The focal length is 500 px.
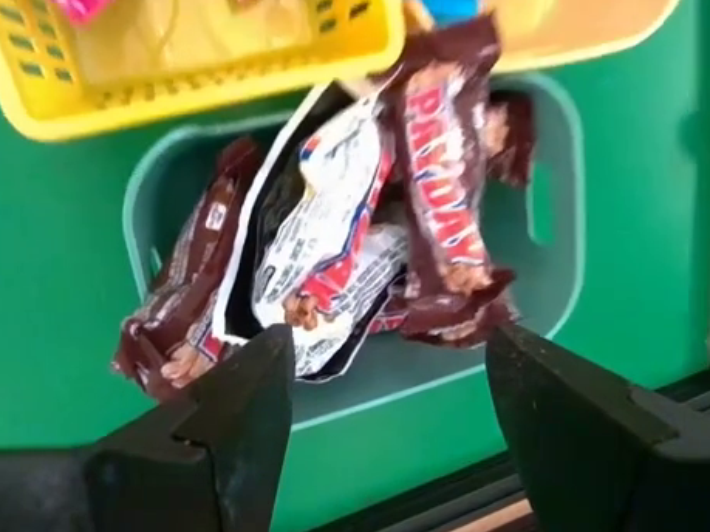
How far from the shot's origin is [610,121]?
255 mm

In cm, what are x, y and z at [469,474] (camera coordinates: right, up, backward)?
(6.3, -11.4, -27.7)

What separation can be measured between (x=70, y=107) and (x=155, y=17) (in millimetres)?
52

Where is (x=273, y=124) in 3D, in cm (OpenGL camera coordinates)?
(-2.7, 4.6, -16.3)

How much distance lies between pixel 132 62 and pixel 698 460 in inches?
7.69

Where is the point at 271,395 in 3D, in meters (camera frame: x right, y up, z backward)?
(-0.014, -0.022, -0.084)

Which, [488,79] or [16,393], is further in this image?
[16,393]

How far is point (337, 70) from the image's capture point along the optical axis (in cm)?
14.9

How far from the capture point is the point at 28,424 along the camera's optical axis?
200mm

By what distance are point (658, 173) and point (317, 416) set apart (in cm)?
22.7

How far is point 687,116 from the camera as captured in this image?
10.64 inches

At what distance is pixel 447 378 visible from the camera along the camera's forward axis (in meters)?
0.18

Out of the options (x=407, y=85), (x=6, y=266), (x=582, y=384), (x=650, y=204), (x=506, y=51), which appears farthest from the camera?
(x=650, y=204)

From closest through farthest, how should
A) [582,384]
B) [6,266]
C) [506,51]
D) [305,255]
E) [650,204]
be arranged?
[582,384], [305,255], [6,266], [506,51], [650,204]

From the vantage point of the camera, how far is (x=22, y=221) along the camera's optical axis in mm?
182

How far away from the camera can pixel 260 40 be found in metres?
0.19

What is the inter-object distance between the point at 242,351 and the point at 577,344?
0.800 feet

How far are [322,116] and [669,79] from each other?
204 millimetres

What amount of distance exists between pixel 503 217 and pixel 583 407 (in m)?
0.15

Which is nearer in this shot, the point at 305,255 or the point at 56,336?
the point at 305,255

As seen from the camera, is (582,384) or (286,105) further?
(286,105)

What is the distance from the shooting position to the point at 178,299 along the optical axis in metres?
0.14

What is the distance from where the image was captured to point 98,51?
175mm
